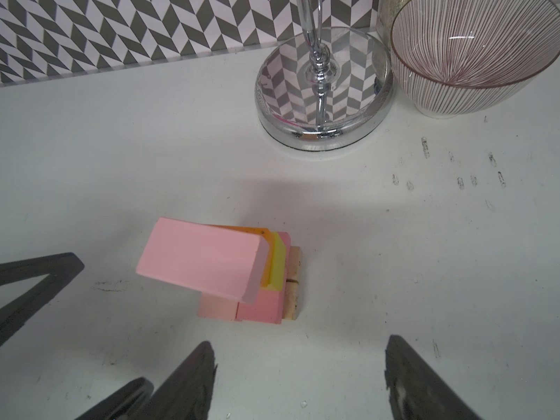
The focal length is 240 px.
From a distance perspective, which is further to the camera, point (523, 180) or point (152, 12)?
point (152, 12)

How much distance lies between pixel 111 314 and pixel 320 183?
0.222 m

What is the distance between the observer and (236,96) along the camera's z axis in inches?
11.98

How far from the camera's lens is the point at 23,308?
0.149m

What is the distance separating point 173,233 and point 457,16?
0.289 meters

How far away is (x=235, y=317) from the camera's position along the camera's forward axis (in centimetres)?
16.2

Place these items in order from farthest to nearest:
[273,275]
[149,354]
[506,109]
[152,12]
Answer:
[152,12] > [506,109] > [149,354] > [273,275]

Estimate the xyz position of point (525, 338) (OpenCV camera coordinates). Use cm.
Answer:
(16.3, 8.0, 14.0)

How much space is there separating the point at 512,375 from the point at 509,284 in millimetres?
56

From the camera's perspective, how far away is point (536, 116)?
8.00 inches

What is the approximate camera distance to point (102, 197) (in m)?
0.279

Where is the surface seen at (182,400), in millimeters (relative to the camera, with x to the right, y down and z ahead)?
(-28, 52, 67)

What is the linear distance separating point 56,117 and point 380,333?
49.3cm

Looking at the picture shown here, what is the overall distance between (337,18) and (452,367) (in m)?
0.378

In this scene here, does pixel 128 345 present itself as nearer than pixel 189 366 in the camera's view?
No

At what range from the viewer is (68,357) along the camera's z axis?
20.7 cm

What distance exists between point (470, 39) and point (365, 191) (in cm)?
16.4

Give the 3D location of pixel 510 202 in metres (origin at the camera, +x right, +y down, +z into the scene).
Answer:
(0.185, -0.006, 0.178)

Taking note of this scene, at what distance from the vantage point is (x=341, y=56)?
256mm

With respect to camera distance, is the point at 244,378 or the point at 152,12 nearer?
the point at 244,378

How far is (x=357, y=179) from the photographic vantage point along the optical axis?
0.713ft

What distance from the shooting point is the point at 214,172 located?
0.259 meters

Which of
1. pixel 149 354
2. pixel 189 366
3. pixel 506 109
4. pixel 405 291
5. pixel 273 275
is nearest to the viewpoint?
pixel 189 366
